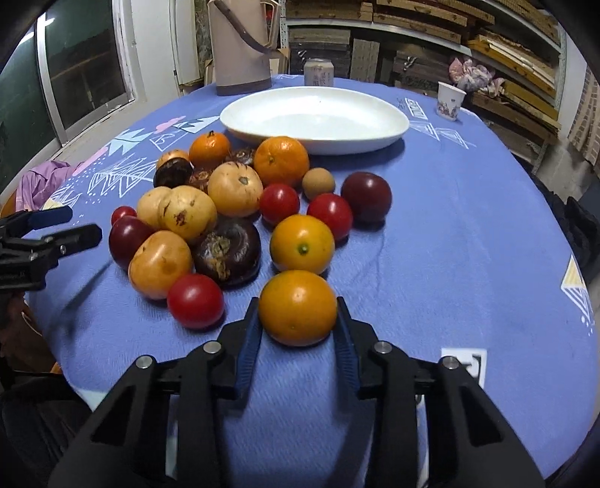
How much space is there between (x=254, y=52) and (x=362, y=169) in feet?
1.556

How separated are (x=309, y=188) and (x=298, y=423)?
0.522 ft

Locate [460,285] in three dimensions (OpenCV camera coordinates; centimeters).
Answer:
(11.6, 2.7, 13.1)

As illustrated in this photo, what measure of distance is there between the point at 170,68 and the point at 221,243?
169.8 centimetres

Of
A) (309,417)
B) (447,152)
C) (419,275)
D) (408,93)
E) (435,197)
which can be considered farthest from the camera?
(408,93)

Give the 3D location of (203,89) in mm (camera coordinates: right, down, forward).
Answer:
(-297, -505, 570)

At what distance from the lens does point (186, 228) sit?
0.428 ft

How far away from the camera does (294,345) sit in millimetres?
104

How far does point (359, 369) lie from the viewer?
2.73 inches

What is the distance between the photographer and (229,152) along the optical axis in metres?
0.220

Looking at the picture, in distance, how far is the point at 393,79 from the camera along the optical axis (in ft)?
3.435

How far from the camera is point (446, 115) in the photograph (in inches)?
15.29

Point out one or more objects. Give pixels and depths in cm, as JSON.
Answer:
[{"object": "tomato", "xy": [195, 300], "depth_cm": 10.5}]

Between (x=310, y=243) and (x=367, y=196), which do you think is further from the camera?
(x=367, y=196)

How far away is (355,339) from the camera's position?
8.4 centimetres

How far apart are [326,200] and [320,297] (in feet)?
0.231

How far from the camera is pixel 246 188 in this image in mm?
160

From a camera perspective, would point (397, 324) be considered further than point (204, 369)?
Yes
